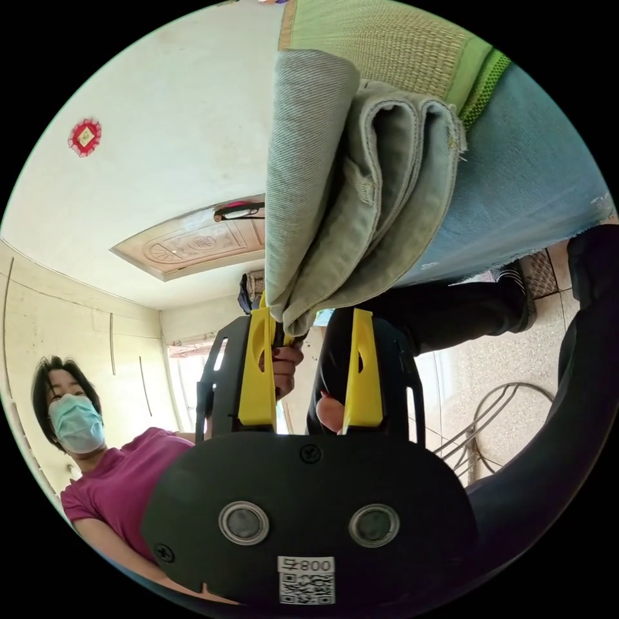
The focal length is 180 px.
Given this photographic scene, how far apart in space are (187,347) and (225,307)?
4.069ft

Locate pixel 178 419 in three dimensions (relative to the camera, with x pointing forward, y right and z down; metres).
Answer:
(3.157, -3.168, 2.411)

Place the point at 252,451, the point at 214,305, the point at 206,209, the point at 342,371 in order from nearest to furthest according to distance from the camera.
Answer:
1. the point at 252,451
2. the point at 342,371
3. the point at 206,209
4. the point at 214,305

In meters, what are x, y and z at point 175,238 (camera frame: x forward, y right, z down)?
(1.459, -1.423, -0.810)

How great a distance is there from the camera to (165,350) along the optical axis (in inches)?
126.23

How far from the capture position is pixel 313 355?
3427 millimetres

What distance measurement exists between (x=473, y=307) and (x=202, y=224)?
1984mm

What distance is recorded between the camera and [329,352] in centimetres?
33.1

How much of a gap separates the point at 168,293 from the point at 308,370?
9.726ft

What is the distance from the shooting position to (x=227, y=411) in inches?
2.37

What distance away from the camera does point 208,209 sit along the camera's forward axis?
1.231 meters

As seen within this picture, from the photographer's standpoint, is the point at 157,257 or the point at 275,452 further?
the point at 157,257

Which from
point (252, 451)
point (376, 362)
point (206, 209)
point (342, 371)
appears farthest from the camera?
point (206, 209)

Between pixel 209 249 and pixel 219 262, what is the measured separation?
1.073 ft

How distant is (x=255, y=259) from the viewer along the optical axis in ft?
7.412

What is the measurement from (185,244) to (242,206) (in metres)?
0.930

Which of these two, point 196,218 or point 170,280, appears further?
point 170,280

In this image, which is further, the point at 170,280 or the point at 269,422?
the point at 170,280

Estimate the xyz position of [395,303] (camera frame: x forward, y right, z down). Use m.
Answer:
(0.353, 0.171, -0.027)

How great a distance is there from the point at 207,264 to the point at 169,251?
1.963 ft

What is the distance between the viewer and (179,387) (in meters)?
3.325

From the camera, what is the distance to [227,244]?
1.897 metres

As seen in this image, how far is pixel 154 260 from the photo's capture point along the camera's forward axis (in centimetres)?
170.4
